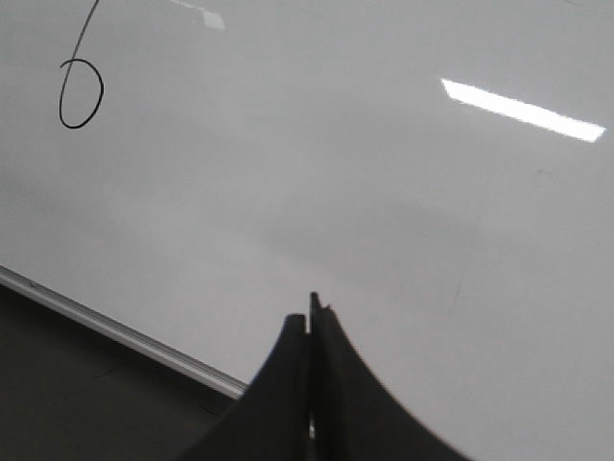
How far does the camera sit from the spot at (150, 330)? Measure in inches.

Looks like 16.7 inches.

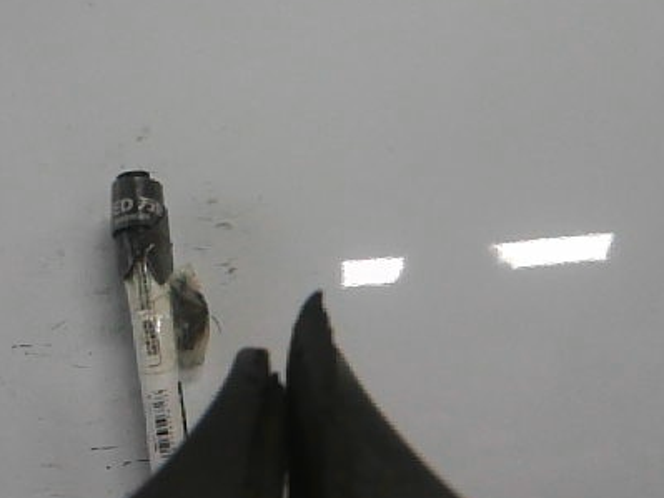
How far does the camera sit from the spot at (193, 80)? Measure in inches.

Looks like 13.3 inches.

